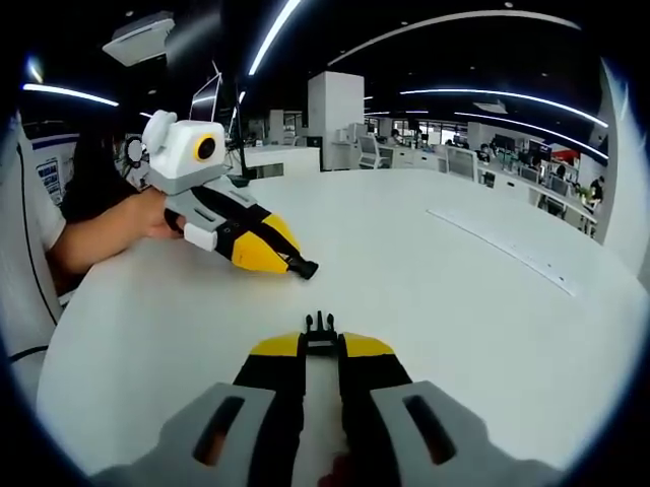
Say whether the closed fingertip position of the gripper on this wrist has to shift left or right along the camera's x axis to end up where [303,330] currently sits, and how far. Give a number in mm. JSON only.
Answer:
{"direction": "left", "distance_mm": 26}

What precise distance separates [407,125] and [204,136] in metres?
6.187

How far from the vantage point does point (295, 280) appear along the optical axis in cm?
19.2

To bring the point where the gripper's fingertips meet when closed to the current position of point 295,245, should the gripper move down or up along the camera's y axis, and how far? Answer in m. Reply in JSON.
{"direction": "up", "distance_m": 0.053}

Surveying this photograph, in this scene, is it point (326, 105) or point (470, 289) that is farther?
point (326, 105)

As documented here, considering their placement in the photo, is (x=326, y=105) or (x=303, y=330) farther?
(x=326, y=105)

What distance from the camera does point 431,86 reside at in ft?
11.964

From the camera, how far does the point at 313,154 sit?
2.040 metres

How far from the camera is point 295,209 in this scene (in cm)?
36.2

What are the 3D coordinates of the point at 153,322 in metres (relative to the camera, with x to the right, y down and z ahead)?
(-0.147, 0.069, 0.131)

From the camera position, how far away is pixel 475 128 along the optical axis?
3919 mm

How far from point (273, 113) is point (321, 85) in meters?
1.622

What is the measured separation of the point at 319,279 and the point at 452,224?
0.816ft

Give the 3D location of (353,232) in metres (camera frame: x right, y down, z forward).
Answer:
(0.038, -0.012, 0.278)

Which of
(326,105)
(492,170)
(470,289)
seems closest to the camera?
(470,289)

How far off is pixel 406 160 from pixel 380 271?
2.913 m

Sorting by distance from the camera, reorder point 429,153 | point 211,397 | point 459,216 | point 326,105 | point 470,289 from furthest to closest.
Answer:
1. point 326,105
2. point 429,153
3. point 459,216
4. point 470,289
5. point 211,397

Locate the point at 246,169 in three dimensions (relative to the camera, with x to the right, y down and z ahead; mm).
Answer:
(-644, -594, 1608)

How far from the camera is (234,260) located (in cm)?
17.6

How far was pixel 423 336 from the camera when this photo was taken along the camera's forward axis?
0.130m

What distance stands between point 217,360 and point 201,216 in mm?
125

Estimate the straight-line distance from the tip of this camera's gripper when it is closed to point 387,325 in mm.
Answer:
37

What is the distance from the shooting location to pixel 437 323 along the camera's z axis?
13.9 centimetres

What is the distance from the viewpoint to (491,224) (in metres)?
0.308

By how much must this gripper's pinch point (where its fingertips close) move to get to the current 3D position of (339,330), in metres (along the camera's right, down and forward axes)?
(-0.001, 0.006, 0.013)

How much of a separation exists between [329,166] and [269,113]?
2483 millimetres

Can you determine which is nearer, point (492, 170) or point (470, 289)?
point (470, 289)
